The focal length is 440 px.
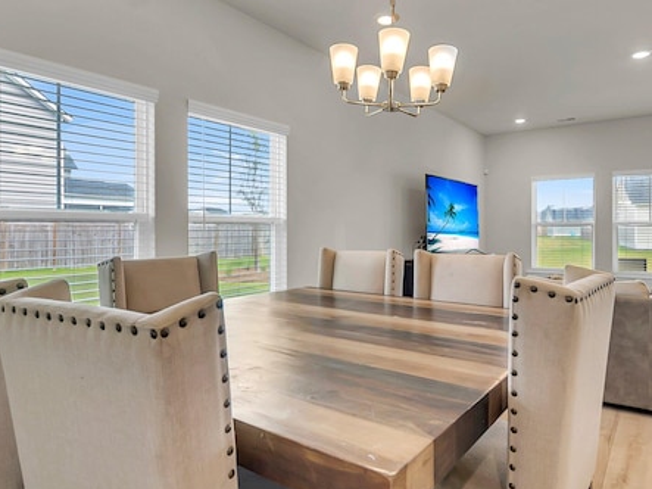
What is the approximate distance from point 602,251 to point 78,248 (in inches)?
247

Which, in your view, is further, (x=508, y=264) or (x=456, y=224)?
(x=456, y=224)

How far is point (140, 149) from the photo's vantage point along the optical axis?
2.58 metres

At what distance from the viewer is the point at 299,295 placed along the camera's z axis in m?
2.32

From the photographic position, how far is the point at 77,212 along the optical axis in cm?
233

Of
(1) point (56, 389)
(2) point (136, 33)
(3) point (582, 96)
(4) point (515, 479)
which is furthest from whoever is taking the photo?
(3) point (582, 96)

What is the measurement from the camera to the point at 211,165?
2971 millimetres

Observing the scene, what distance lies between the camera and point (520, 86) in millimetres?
4460

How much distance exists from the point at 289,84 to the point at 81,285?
2050 mm

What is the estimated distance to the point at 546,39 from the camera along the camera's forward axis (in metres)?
3.32

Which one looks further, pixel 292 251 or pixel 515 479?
pixel 292 251

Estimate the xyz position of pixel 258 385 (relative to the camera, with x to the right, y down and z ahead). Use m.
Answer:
(-0.16, 0.33, 1.07)

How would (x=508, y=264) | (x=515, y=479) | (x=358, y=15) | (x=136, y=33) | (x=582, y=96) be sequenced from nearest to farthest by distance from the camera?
(x=515, y=479)
(x=508, y=264)
(x=136, y=33)
(x=358, y=15)
(x=582, y=96)

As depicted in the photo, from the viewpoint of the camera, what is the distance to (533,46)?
3468 mm

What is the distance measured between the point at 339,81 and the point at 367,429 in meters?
1.65

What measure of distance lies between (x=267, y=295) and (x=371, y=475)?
1678 mm

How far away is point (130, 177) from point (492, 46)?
296cm

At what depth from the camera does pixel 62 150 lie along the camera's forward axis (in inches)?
89.9

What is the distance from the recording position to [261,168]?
10.9 ft

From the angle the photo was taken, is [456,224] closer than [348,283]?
No

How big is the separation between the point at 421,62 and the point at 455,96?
1.20 meters

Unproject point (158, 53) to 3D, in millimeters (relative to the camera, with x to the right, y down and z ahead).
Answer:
(-978, -1125, 2597)

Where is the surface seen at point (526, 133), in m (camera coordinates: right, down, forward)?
(3.10, -1.72, 6.46)
